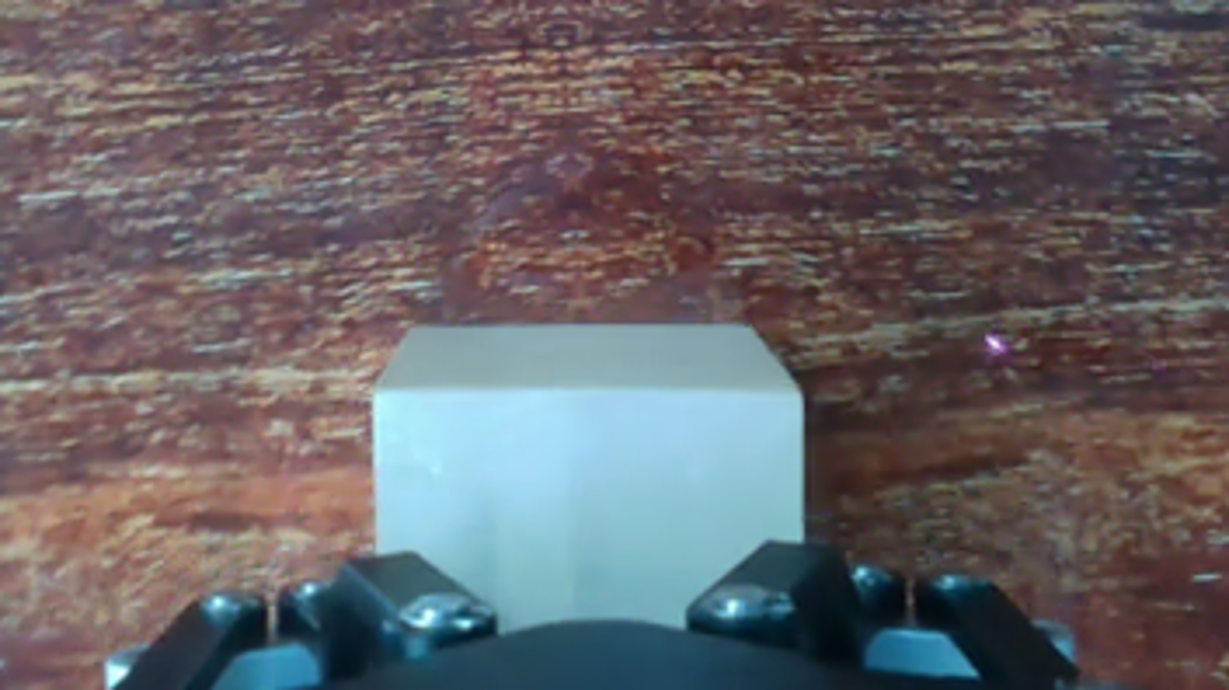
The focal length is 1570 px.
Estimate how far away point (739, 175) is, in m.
0.270
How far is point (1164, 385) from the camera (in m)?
0.273
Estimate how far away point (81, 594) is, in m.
0.269
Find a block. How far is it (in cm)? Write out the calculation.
Position in the image: (590, 444)
Edges: (374, 477), (802, 477)
Size in pixels = 802 - 374 = 428 px
Actual size: about 4.8 cm
Depth = focal length * actual size / size in pixels = 1570 * 4.8 / 428 = 17.6 cm
